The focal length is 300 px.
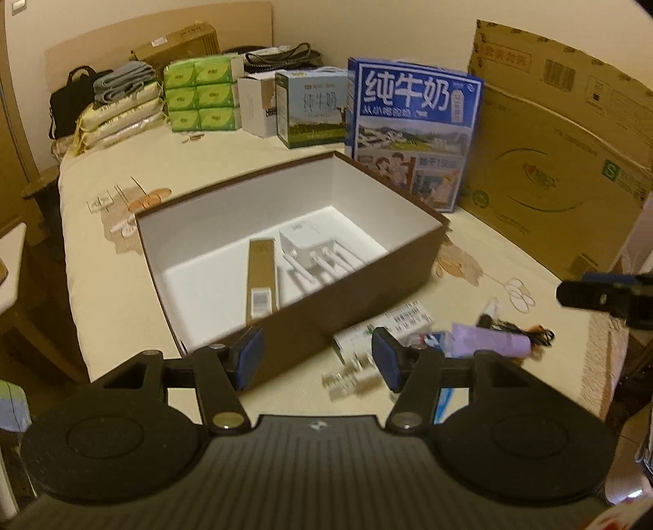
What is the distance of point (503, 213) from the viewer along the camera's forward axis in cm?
52.2

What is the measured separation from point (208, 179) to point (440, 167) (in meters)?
0.51

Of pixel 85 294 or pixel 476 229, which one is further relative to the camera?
pixel 476 229

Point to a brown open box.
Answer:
(351,310)

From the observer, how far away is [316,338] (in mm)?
328

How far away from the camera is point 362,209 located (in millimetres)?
511

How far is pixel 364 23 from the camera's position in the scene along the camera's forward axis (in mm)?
1088

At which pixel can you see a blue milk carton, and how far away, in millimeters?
(412, 131), 469 millimeters

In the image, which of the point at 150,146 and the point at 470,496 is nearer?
the point at 470,496

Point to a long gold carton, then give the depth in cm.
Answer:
[261, 281], 35.7 cm

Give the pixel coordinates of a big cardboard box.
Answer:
[571, 155]

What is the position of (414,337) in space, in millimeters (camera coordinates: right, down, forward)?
(116, 94, 346)

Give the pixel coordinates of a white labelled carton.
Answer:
(388,326)

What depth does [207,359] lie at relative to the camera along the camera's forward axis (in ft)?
0.30

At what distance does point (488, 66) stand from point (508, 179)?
0.22 meters

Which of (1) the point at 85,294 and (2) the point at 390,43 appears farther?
(2) the point at 390,43

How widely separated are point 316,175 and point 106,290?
0.41m

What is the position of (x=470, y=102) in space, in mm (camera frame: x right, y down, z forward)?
(262, -270, 428)

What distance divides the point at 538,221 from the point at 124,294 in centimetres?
72.3

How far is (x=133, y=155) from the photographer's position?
798mm

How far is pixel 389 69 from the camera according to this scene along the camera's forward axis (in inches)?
15.74

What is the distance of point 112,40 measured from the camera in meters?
0.93
